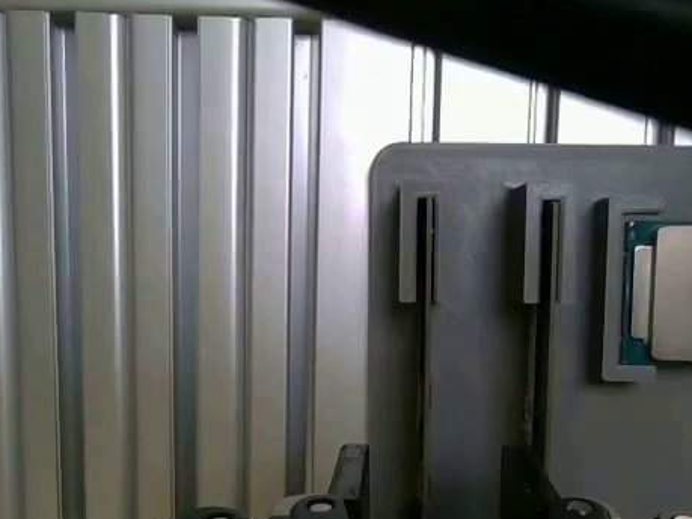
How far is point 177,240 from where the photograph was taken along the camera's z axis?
0.687 ft

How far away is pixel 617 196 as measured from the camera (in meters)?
0.179

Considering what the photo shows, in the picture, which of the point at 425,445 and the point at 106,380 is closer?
the point at 425,445

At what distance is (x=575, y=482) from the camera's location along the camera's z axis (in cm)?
19.0

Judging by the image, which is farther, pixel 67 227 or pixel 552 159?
pixel 67 227

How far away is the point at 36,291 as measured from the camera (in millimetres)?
212

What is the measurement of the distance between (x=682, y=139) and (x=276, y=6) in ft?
0.472

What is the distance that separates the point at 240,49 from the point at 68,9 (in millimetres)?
59

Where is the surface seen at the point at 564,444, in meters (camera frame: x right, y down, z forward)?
(0.074, 0.062, 0.190)

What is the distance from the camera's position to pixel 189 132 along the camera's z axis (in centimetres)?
21.0

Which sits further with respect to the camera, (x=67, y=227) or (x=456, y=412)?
(x=67, y=227)

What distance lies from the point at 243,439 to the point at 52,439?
68 millimetres

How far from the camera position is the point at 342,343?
20.2 centimetres

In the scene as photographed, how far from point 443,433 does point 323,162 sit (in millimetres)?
100

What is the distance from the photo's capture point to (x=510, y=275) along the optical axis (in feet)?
0.629

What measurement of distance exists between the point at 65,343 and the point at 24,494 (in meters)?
0.057

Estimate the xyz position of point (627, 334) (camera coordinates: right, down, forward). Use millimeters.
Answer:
(88, 23, 177)

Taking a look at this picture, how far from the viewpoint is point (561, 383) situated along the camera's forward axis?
19.1cm

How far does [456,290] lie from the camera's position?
0.634ft

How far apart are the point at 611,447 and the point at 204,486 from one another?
0.141m

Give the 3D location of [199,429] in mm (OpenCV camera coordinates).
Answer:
(-51, 59, 207)
